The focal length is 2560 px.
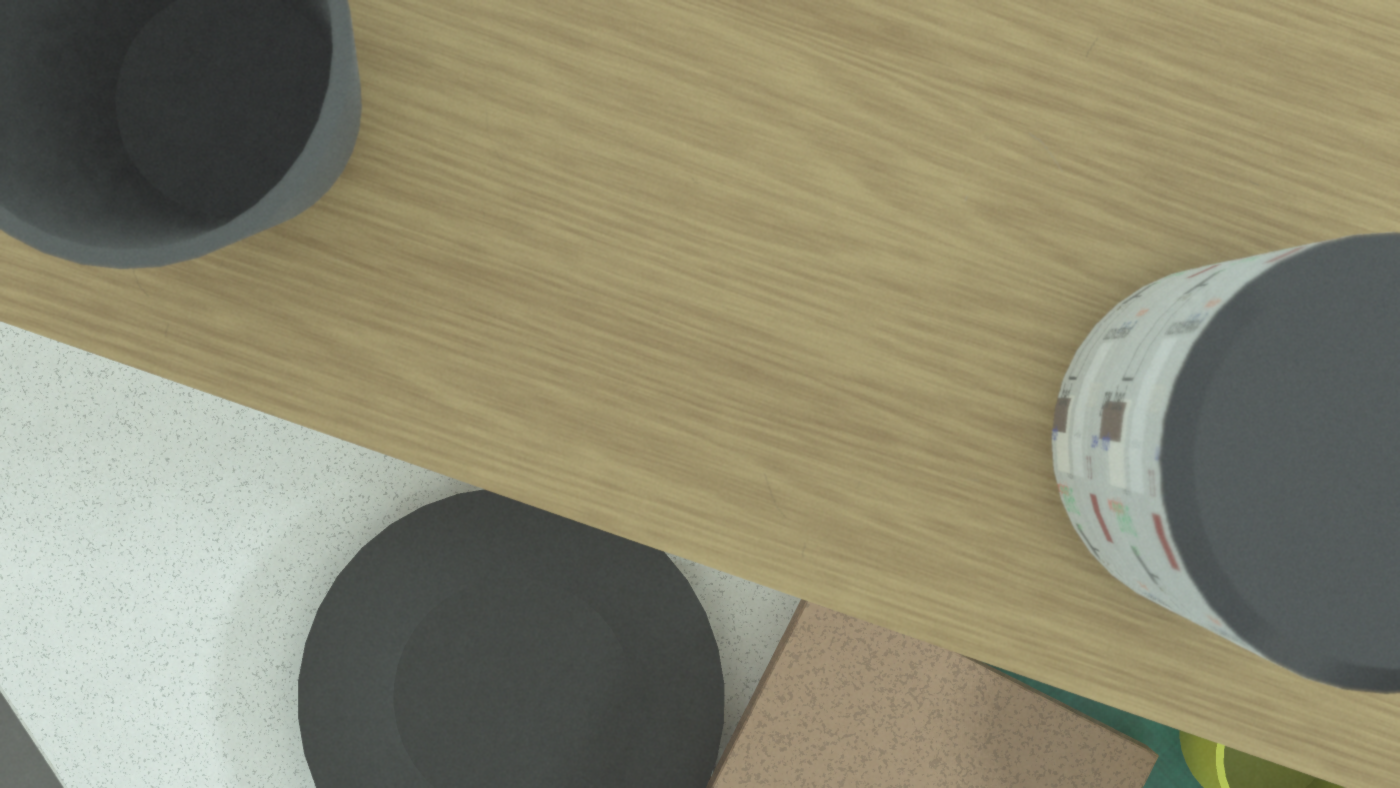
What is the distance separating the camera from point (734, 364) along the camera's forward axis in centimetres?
48.4

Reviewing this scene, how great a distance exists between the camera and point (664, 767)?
41.96 inches

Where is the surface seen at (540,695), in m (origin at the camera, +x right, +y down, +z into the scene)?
(-0.067, 0.126, 1.073)

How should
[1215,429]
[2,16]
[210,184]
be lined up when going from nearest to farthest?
1. [1215,429]
2. [2,16]
3. [210,184]

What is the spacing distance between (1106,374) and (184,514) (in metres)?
0.708

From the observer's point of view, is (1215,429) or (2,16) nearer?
(1215,429)

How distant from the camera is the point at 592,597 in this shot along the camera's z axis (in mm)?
1071

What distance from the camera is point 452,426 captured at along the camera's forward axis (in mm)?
484

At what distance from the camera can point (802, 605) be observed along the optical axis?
105.2 centimetres

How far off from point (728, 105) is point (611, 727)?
24.48 inches

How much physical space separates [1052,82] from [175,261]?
0.578 ft

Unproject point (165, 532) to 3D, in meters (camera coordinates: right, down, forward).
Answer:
(-0.225, 0.058, 1.077)

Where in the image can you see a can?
(1251, 453)

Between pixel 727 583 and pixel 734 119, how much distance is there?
0.607 meters

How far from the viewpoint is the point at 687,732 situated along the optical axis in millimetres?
1065

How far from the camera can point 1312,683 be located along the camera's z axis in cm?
48.5

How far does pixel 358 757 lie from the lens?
3.498 feet

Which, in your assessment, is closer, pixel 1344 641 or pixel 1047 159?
pixel 1344 641
